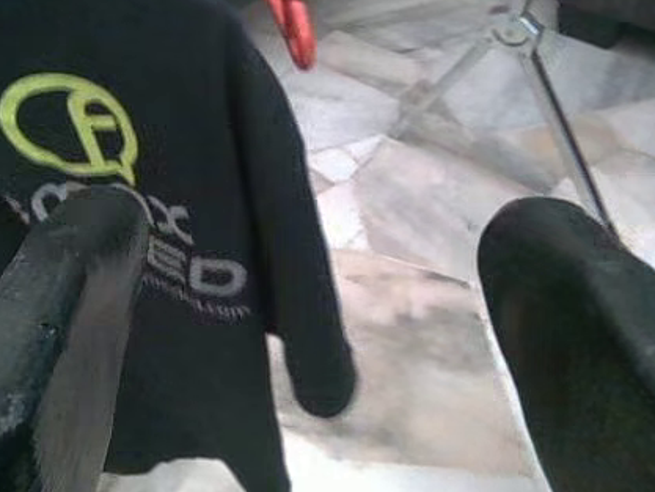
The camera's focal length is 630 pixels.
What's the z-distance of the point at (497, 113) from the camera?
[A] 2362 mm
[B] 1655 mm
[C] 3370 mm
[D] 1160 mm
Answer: D
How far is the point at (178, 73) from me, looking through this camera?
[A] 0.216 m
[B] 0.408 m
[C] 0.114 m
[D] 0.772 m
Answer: A
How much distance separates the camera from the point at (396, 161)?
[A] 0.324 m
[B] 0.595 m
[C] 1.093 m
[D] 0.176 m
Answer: C
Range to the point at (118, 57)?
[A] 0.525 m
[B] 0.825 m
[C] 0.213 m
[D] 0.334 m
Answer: C
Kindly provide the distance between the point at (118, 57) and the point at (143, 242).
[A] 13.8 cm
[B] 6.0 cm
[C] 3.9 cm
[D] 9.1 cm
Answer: A
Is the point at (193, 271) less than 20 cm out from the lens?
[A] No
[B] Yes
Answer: A
